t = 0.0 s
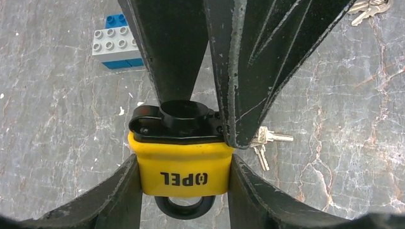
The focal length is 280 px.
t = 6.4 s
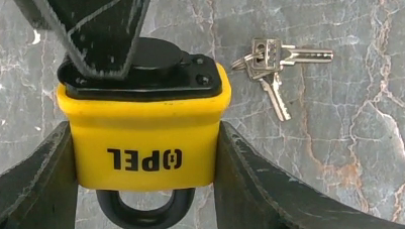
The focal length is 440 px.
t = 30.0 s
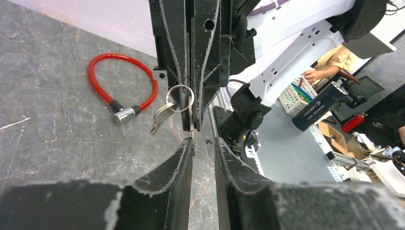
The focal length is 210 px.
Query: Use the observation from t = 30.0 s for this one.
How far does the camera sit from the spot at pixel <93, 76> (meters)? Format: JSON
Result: {"value_m": 0.459}
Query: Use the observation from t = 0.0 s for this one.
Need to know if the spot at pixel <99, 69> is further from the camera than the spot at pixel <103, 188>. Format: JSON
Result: {"value": true}
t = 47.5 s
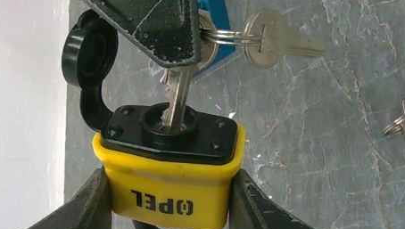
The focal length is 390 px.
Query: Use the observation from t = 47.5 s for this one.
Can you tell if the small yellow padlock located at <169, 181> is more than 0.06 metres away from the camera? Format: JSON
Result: {"value": true}
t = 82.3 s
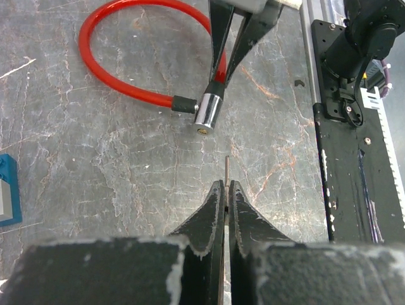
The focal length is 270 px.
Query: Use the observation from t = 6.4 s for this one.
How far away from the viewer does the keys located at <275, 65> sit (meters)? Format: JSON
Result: {"value_m": 0.233}
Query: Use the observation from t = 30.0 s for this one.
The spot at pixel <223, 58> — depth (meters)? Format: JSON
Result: {"value_m": 0.195}
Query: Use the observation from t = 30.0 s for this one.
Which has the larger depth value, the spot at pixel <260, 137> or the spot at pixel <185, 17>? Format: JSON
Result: {"value": "spot at pixel <260, 137>"}
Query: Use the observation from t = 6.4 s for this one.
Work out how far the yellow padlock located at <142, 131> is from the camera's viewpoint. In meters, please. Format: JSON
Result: {"value_m": 0.123}
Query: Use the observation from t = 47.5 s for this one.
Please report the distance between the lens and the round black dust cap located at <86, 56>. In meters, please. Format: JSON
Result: {"value_m": 0.111}
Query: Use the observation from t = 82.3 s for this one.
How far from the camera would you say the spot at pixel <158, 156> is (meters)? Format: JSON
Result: {"value_m": 0.323}
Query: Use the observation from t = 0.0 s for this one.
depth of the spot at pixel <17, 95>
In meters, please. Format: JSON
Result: {"value_m": 0.375}
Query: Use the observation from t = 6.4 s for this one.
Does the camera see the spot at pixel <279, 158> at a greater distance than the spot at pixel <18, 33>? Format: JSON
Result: {"value": false}
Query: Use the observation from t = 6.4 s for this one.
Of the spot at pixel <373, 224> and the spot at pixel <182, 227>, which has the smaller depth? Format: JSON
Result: {"value": "spot at pixel <373, 224>"}
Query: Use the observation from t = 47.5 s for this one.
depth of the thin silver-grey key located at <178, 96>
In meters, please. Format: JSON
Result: {"value_m": 0.120}
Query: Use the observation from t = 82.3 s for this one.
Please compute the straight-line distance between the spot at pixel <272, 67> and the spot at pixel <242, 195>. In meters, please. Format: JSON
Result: {"value_m": 0.337}
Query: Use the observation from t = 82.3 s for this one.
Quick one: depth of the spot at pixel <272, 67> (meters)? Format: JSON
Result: {"value_m": 0.411}
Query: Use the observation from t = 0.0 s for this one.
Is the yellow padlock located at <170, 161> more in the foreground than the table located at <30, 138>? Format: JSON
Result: {"value": true}
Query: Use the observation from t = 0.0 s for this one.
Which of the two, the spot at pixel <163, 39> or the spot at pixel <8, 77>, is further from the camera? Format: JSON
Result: {"value": "spot at pixel <8, 77>"}
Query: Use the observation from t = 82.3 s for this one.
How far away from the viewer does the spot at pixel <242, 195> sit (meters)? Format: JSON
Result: {"value_m": 0.122}
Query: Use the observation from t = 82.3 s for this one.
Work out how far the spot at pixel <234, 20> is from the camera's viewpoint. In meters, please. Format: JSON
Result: {"value_m": 0.414}
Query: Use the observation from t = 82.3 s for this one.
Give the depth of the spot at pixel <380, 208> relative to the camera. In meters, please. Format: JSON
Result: {"value_m": 0.345}
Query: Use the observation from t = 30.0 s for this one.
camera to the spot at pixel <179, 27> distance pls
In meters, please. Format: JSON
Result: {"value_m": 0.159}
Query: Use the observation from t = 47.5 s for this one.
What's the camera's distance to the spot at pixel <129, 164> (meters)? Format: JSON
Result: {"value_m": 0.121}
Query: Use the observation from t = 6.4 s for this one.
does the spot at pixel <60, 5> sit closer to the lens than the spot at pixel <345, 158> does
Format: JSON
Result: {"value": true}
